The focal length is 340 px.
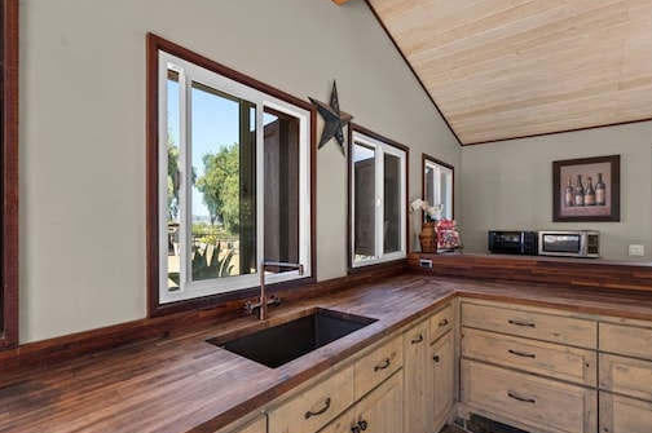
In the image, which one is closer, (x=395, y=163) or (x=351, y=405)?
(x=351, y=405)

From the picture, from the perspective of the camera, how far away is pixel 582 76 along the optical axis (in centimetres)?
307

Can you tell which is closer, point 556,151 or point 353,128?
point 353,128

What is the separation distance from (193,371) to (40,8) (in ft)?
3.91

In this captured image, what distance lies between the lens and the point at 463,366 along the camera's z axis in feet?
7.46

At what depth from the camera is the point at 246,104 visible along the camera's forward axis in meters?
1.77

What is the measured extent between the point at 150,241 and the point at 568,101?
12.3ft

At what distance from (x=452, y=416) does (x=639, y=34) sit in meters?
2.92

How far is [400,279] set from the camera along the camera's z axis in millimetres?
2795

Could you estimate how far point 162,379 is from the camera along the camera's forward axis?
94 cm

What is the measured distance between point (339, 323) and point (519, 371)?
1.18 m

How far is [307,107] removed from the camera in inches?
81.1

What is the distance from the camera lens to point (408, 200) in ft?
10.7

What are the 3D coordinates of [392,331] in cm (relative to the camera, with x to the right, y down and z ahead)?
(28, 50, 153)

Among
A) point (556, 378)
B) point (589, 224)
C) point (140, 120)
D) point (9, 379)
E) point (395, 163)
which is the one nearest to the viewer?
point (9, 379)

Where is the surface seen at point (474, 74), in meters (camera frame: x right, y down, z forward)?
(1.30, -1.27, 3.21)

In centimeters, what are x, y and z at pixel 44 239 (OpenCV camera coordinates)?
(-86, 7, 98)

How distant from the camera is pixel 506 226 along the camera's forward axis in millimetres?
4202

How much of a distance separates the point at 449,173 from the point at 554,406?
2.67m

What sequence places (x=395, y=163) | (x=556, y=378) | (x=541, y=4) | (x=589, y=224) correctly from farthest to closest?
1. (x=589, y=224)
2. (x=395, y=163)
3. (x=541, y=4)
4. (x=556, y=378)

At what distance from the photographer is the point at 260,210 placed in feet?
5.93

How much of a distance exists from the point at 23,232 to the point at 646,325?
8.68ft

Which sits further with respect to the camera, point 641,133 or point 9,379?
point 641,133
